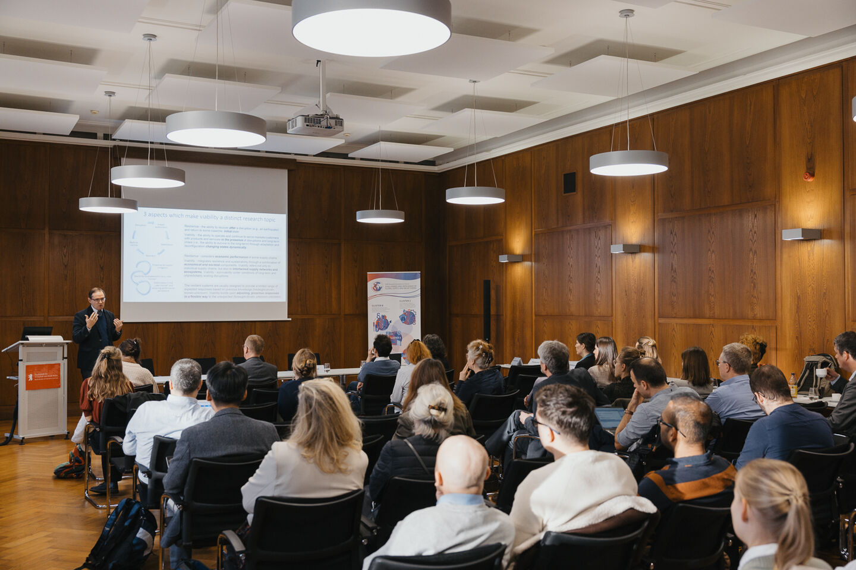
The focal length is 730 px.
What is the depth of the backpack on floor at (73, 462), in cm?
688.3
